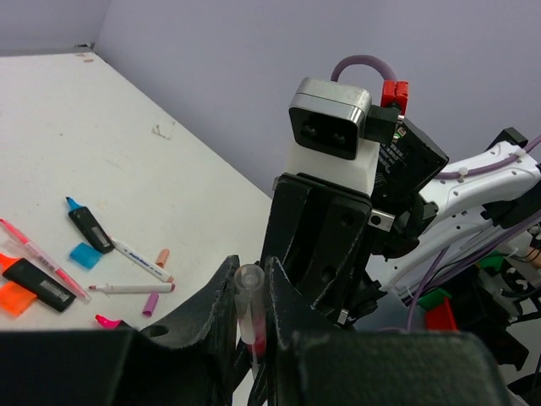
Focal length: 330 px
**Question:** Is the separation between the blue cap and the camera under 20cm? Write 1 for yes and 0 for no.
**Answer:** 0

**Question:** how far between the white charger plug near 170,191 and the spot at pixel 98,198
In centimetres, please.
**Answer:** Not visible

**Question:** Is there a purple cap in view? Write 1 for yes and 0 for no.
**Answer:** 1

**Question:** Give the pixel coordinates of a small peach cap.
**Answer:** 162,258

